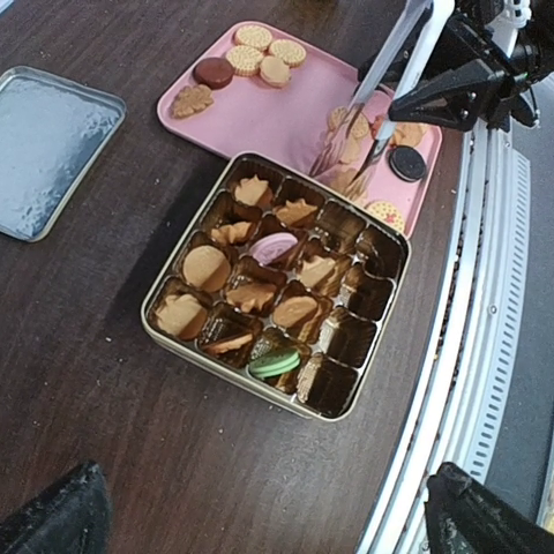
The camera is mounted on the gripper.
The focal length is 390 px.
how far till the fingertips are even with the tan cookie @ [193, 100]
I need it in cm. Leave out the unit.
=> 36.8
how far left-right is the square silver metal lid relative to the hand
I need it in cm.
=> 26.8 left
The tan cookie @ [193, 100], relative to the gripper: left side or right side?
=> left
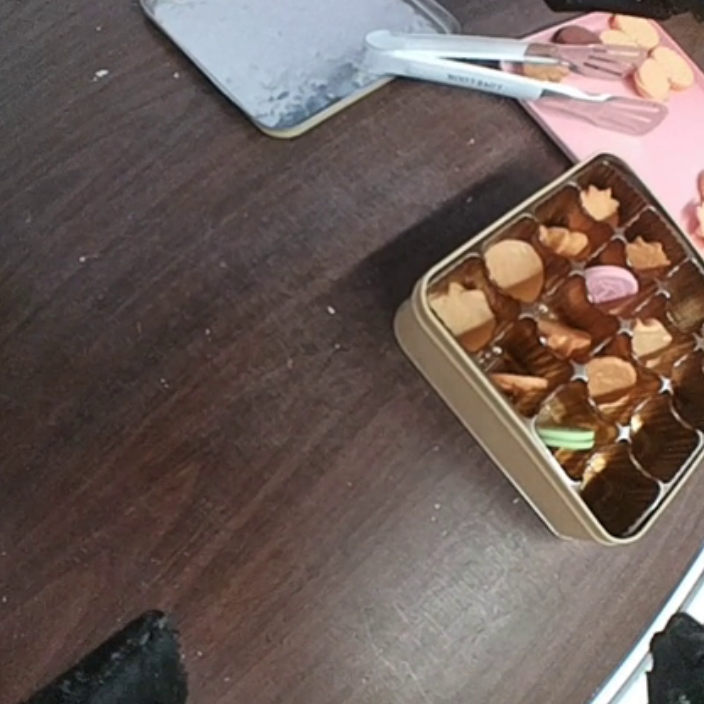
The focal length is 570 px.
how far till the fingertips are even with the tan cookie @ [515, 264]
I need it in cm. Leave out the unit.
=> 24.8
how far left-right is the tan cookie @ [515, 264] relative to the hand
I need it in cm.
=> 5.5 right
